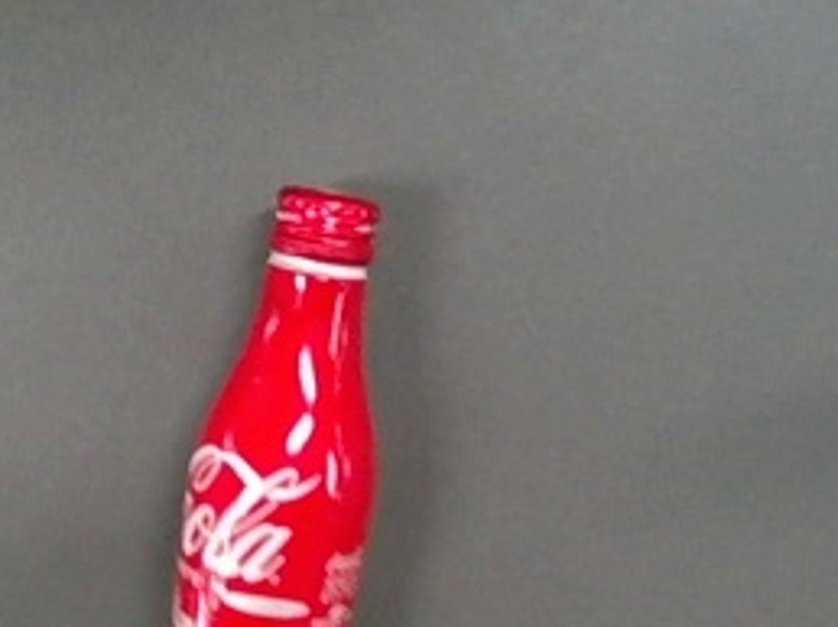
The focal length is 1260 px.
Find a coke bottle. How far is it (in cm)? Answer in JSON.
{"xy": [277, 505], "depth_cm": 32.7}
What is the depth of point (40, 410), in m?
0.375
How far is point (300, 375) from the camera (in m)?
0.328
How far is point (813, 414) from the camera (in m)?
0.372
